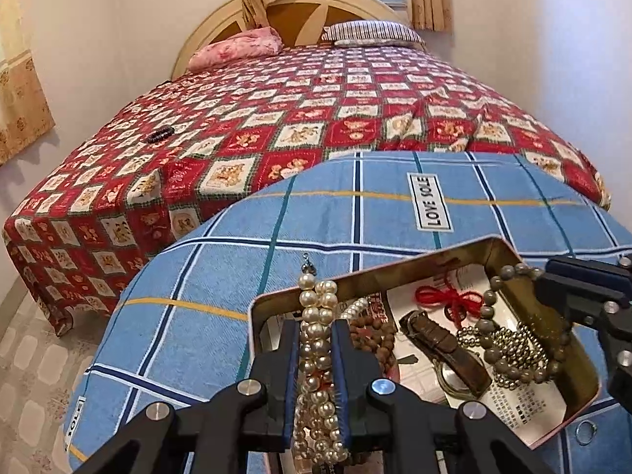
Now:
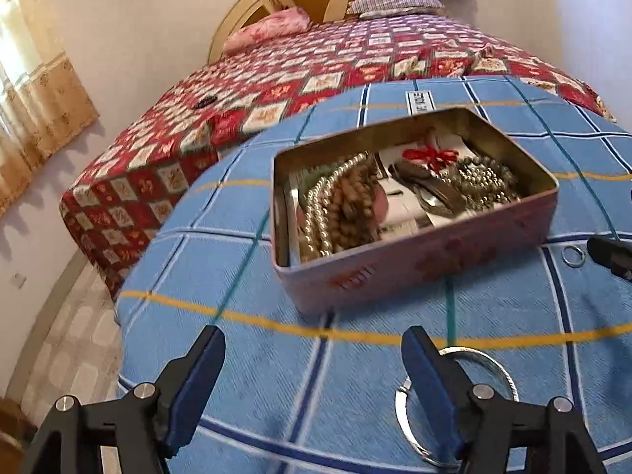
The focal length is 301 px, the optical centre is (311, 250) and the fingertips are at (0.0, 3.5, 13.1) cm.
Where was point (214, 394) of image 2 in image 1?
out of view
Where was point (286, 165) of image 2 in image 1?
[268, 308]
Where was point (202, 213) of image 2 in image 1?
[151, 354]
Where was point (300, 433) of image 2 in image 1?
out of view
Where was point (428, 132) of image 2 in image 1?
[450, 265]
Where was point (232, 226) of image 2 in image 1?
[193, 388]
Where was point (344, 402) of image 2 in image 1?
out of view
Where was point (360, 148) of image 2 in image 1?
[365, 289]
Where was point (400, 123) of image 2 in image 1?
[420, 259]
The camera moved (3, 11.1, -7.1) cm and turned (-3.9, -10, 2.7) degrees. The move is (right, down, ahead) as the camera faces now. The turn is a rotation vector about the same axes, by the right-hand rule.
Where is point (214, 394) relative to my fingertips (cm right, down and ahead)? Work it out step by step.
In image 1: out of view, so can't triangulate
Depth by eye ~ 16.0 cm
Right of the camera ~ -5.9 cm
Down from the camera ~ 8.7 cm
From the fingertips = (right, down, depth) - fingertips = (-5.9, 8.7, 16.0) - (0.0, 3.5, 13.1) = (-5.9, 5.2, 2.9) cm
Would closing now pinch that exact spot? no
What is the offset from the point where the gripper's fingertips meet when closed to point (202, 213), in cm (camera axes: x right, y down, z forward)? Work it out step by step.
In image 1: (151, 354)
Lens distortion: too large to triangulate
Depth by eye ~ 30.5 cm
Right of the camera ~ -11.7 cm
Down from the camera ~ -3.9 cm
From the fingertips = (right, down, depth) - fingertips = (-11.7, -3.9, 30.5) - (0.0, 3.5, 13.1) = (-11.7, -7.4, 17.4) cm
Would closing now pinch that exact spot? no
